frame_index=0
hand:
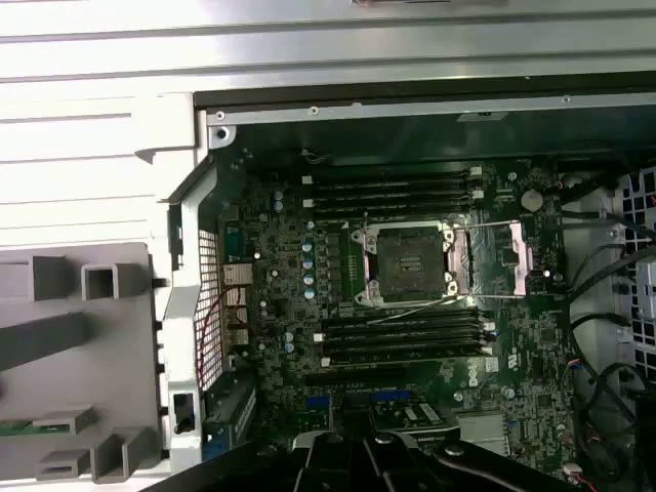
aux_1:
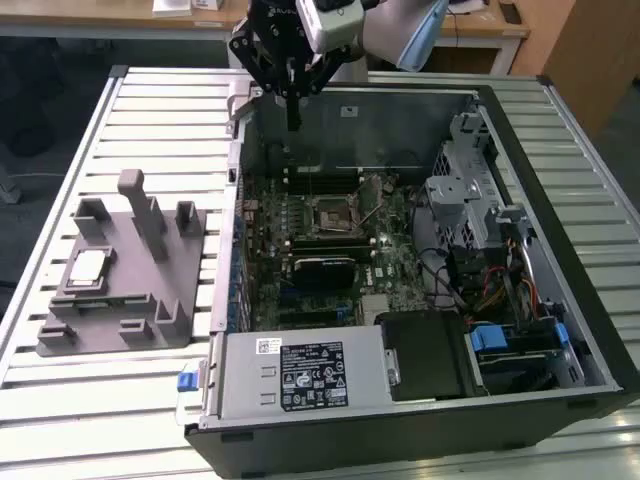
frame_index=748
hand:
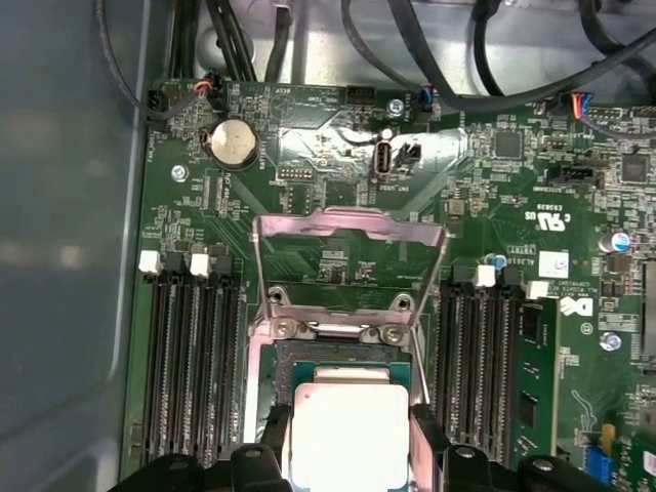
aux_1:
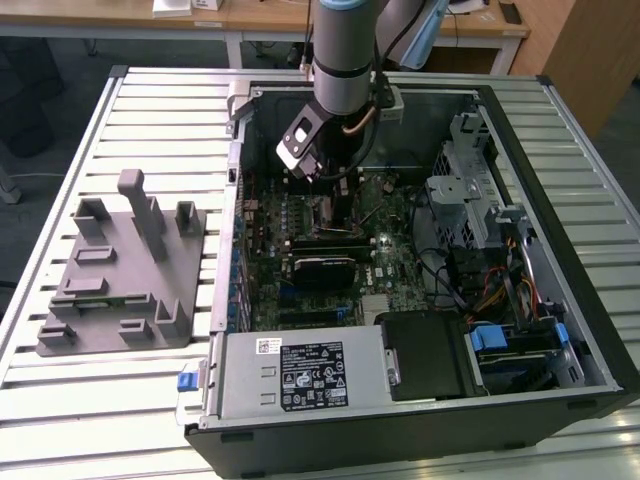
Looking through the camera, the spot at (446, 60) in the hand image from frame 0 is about 392 millimeters away.
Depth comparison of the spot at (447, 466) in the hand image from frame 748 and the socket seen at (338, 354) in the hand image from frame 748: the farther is the socket seen at (338, 354) in the hand image from frame 748.
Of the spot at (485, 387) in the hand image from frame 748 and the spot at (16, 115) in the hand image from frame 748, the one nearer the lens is the spot at (16, 115) in the hand image from frame 748.
